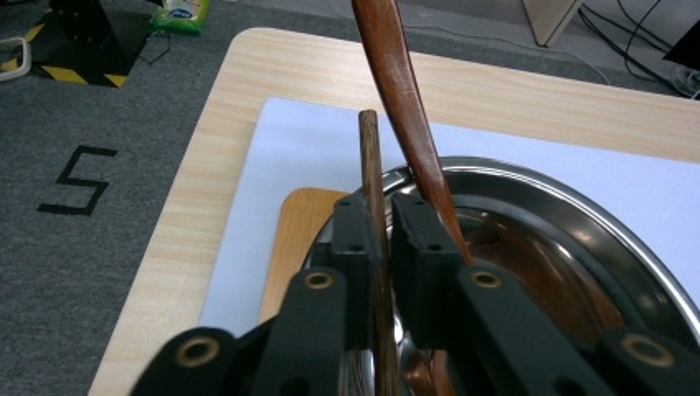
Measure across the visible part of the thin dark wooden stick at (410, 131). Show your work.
Real span ≈ 1.0 cm
Endpoints: (397, 136), (428, 126)
Span in the image = √((428 − 397)² + (136 − 126)²) = 33 px
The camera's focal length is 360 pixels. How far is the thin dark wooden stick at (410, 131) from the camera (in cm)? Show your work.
Distance from the camera = focal length × real span ÷ span in the image = 360 × 1.0 ÷ 33 = 10.9 cm
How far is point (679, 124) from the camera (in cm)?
28.7
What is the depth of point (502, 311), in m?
0.06
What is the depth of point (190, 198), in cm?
19.3
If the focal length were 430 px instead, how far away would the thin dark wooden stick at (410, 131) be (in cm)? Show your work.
Distance from the camera = focal length × real span ÷ span in the image = 430 × 1.0 ÷ 33 = 13.0 cm
